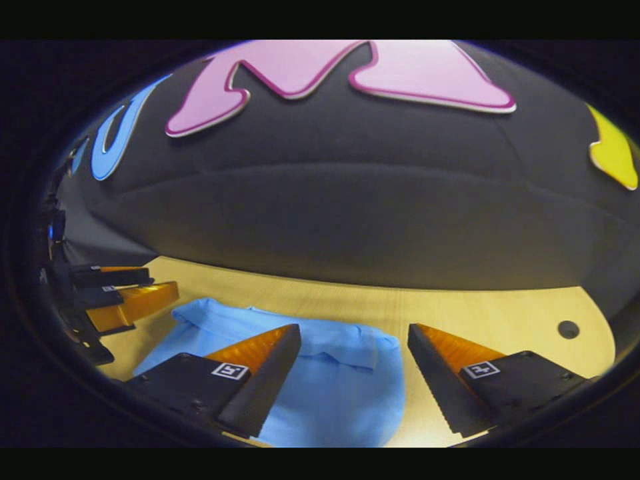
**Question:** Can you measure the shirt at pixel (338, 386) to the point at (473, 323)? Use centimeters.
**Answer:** About 22.9 cm, straight-line.

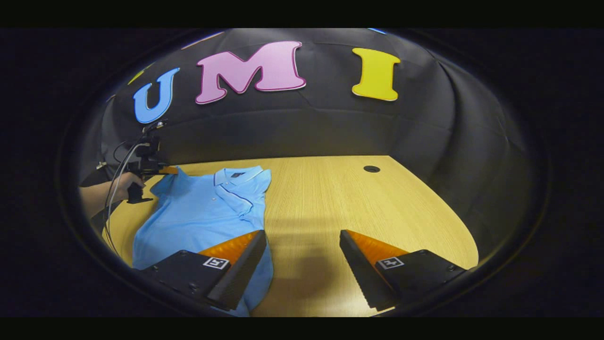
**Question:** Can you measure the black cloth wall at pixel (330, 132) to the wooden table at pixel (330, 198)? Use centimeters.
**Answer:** About 31.0 cm, straight-line.

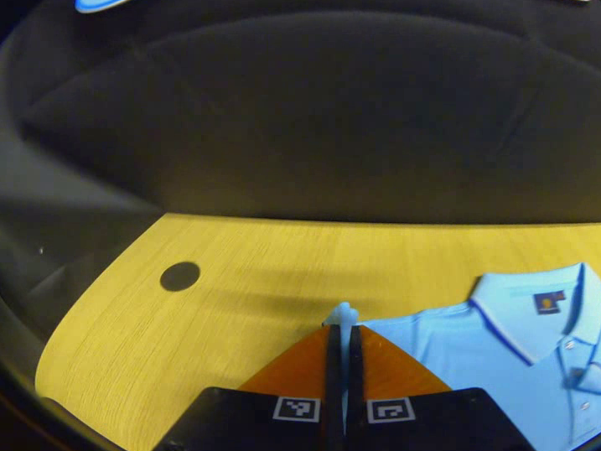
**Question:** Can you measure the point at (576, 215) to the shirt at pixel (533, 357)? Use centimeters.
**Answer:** About 25.9 cm, straight-line.

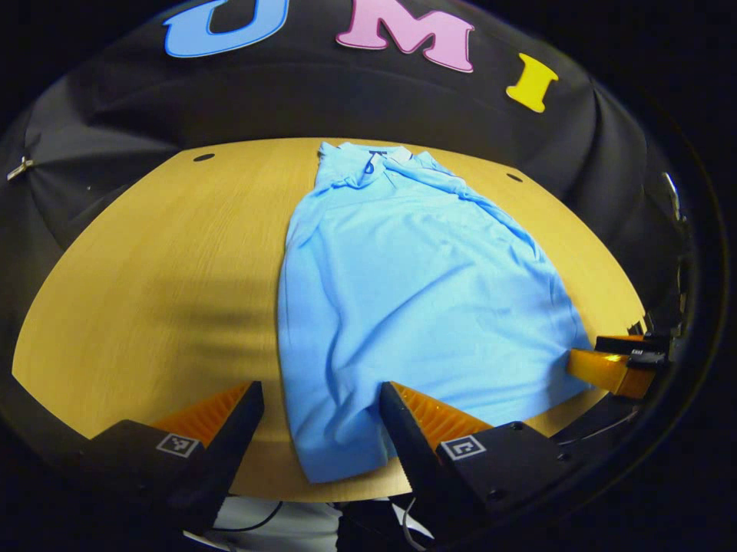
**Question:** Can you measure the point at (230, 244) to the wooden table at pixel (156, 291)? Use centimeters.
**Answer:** About 9.2 cm, straight-line.

